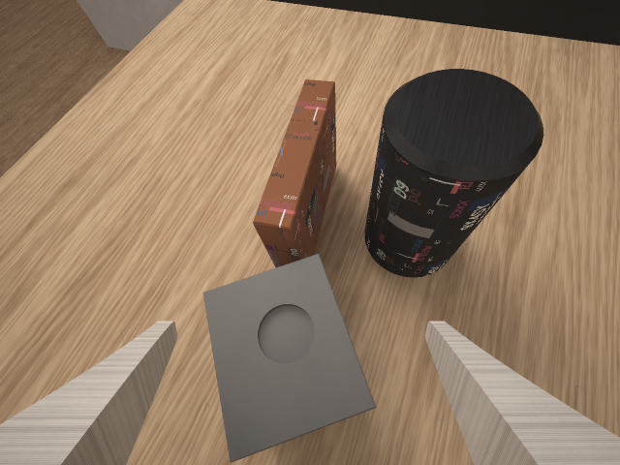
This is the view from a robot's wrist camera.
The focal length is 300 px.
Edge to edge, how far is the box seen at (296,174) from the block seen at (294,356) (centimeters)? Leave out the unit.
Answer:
1.1
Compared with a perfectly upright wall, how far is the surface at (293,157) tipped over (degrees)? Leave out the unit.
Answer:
90
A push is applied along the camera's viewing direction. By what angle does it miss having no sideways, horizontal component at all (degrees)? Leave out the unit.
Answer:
28
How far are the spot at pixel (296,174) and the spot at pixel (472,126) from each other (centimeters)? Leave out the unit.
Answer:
8.6
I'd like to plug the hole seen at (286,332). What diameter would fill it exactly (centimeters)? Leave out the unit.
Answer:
2.7
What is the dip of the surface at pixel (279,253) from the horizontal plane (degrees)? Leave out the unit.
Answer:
90
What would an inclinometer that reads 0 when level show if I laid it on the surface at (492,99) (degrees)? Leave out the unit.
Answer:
0
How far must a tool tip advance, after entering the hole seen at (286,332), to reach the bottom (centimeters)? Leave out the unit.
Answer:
0.3
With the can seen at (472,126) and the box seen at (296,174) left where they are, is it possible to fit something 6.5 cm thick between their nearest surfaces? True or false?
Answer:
false
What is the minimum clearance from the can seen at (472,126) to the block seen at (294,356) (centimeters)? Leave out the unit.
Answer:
4.4
